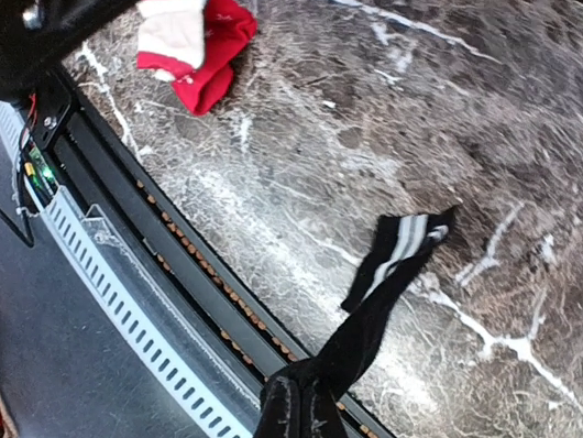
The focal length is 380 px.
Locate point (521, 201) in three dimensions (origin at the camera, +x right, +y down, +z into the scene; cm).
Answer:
(15.1, -1.2, 21.6)

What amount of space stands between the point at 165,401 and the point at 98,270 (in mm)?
134

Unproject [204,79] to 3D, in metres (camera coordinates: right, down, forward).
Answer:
(-0.061, -0.097, 0.248)

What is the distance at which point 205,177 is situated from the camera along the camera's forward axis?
28.4cm

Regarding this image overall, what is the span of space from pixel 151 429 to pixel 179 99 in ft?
0.985

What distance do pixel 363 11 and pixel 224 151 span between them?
148mm

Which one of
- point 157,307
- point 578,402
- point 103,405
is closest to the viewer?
point 578,402

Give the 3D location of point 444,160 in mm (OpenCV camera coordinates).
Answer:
(101, -39, 232)

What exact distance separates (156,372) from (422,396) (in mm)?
221

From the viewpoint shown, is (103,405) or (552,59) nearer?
(552,59)

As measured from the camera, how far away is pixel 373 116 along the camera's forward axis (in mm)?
246

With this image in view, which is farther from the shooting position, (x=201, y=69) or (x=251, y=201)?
(x=251, y=201)

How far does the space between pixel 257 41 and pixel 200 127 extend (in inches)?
3.19

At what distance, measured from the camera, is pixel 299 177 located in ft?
0.858

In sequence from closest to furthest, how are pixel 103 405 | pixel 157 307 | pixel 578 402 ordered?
pixel 578 402, pixel 157 307, pixel 103 405

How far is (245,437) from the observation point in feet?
0.896

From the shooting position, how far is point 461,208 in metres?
0.229

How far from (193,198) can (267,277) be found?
0.085 metres

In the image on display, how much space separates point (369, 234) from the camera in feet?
0.813

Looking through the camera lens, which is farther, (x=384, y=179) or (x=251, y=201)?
(x=251, y=201)

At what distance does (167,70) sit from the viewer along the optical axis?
0.243 meters

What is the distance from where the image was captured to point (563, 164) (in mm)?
206

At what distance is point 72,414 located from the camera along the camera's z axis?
0.339m
